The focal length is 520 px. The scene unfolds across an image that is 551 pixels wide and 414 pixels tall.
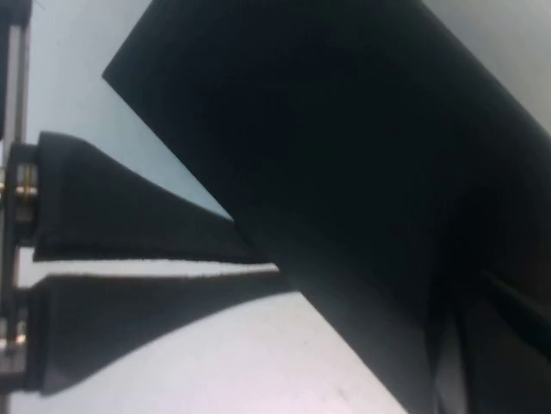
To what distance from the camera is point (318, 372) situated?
193 millimetres

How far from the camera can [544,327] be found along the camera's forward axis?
3.65 inches

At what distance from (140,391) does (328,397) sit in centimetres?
8.8

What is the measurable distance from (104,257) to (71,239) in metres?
0.010

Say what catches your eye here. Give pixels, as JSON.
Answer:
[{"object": "black lid", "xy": [344, 172]}]

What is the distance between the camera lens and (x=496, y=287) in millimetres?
107

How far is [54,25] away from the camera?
210 mm

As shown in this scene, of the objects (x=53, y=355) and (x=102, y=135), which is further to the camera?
(x=102, y=135)

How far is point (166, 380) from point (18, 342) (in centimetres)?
11.2

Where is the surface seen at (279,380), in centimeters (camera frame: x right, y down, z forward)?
(0.2, 6.2, 19.9)

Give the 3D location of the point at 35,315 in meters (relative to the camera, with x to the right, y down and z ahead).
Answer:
(-0.055, 0.023, 0.123)

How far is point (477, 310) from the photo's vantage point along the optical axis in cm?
9.8

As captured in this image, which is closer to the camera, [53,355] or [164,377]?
[53,355]

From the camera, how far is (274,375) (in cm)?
20.0

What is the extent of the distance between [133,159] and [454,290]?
0.474 feet

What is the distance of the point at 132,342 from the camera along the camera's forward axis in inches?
5.27

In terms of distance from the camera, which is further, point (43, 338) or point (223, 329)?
point (223, 329)

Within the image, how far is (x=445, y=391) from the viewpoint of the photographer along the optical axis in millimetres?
110
